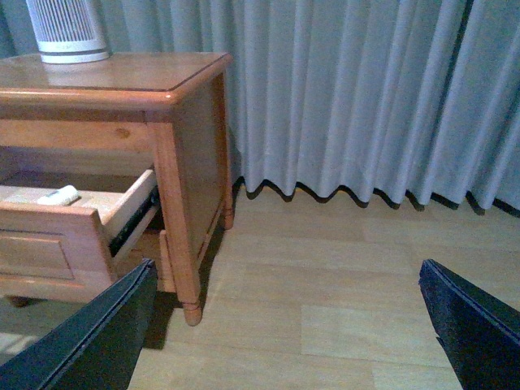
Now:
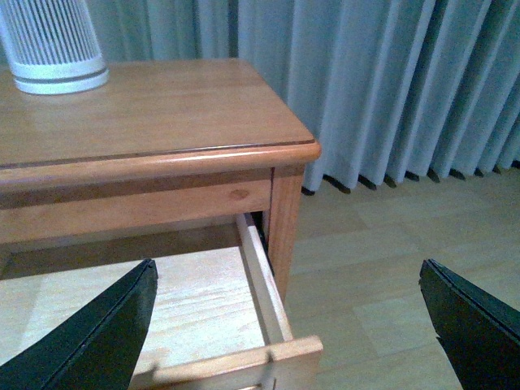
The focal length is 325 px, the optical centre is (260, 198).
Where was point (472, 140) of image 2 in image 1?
out of view
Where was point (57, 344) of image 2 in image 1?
on the gripper
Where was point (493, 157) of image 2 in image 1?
out of view
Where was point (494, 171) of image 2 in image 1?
out of view
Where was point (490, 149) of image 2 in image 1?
out of view
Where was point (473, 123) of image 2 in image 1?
out of view
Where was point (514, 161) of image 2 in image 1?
out of view
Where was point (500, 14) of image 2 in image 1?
out of view
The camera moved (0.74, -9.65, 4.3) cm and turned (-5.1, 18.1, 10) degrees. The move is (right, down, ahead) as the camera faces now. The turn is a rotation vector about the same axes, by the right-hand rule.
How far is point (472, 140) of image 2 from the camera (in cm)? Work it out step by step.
In image 1: out of view, so can't triangulate
Estimated depth ≈ 115.5 cm
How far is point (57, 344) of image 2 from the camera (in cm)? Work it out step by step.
In image 1: it moves with the camera, so can't triangulate
Estimated depth ≈ 6.5 cm
